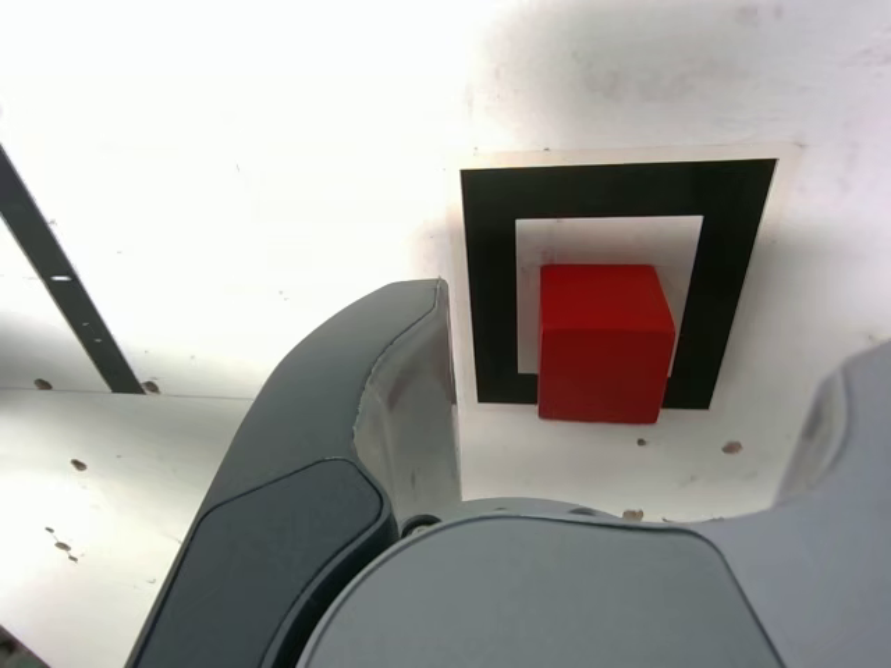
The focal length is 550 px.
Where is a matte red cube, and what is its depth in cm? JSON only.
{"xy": [607, 327], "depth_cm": 16.6}
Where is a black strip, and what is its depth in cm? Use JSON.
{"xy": [20, 212], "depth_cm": 21.7}
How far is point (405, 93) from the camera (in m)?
0.17
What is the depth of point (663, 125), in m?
0.16
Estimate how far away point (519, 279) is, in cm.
20.2
